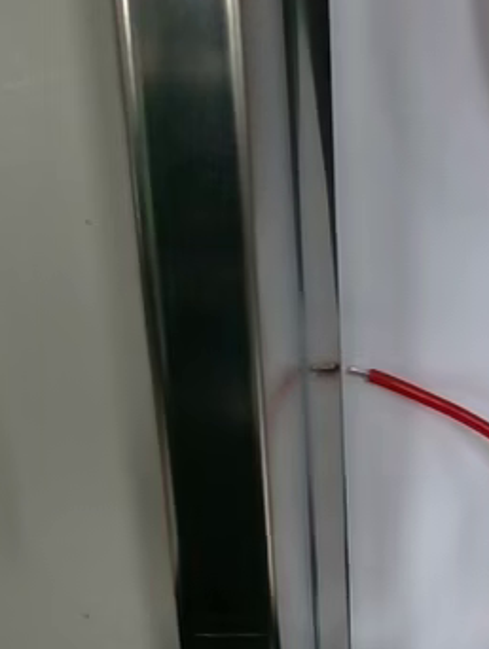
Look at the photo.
Verify: the spot at pixel <124, 226> has smaller depth from the camera than the spot at pixel <213, 377>.
Answer: No
Tell me by how much the spot at pixel <359, 578> is farther from the camera than the spot at pixel <228, 557>. Give it in centimeters.
Answer: 3.2
the depth at the spot at pixel <120, 178> (centimeters)?
Answer: 10.4
